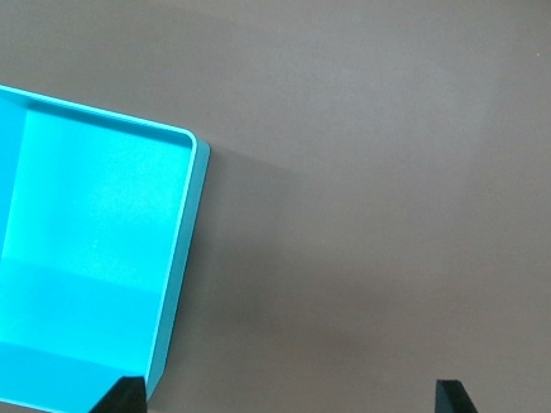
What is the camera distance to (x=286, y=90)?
58.0 cm

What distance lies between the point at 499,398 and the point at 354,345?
0.649 ft

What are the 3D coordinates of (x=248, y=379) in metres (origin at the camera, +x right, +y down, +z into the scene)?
(-0.033, 0.218, 0.622)

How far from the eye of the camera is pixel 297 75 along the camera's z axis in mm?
577

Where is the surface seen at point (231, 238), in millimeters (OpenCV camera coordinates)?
(-52, 38, 605)

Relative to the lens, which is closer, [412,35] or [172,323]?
[412,35]

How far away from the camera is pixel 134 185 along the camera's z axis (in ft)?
1.99

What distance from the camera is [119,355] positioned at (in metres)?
0.63

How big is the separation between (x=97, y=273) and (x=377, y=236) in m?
0.34

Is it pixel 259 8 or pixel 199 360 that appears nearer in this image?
pixel 259 8

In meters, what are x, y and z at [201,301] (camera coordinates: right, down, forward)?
(-0.090, 0.117, 0.617)

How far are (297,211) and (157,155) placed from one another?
0.590ft

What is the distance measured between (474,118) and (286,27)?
0.810 feet

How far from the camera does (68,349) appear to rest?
636 millimetres

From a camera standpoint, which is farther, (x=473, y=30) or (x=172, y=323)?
(x=172, y=323)

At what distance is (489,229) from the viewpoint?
0.57m

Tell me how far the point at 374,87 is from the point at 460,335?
32.2 centimetres

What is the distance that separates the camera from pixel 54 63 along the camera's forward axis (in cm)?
60.4

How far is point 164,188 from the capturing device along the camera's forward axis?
60.3cm

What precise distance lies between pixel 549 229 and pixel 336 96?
0.30 meters

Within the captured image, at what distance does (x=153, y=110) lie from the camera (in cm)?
59.8
